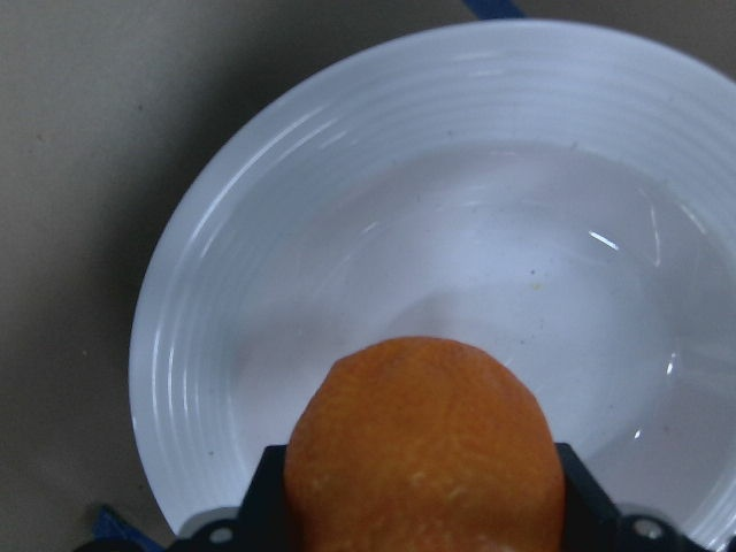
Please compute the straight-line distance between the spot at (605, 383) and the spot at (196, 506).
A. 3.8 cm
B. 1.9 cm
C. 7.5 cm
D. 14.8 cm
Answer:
D
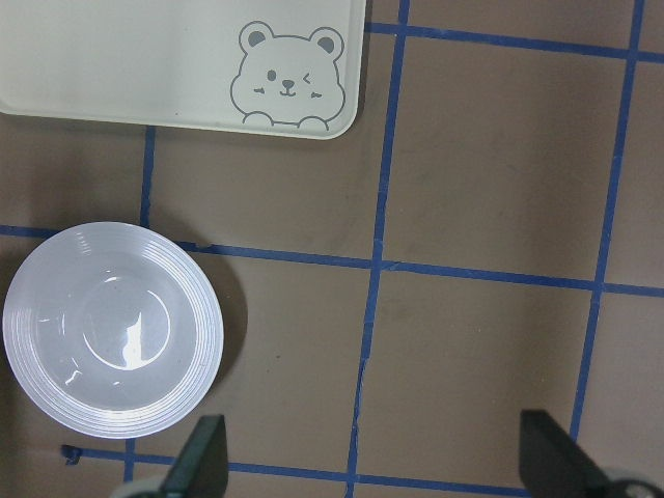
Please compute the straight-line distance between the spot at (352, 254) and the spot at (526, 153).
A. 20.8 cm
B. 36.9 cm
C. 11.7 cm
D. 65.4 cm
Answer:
A
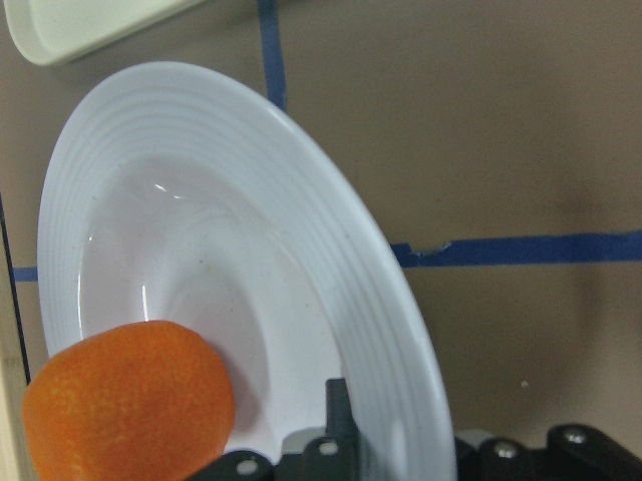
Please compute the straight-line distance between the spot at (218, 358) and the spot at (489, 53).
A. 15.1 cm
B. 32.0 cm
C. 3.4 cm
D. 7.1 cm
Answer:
A
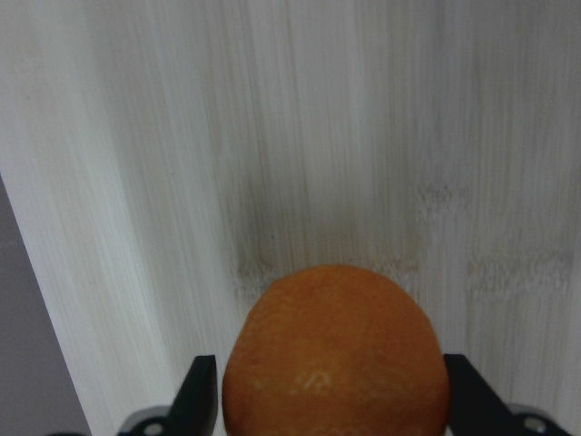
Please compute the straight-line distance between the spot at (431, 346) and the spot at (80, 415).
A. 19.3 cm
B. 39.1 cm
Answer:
A
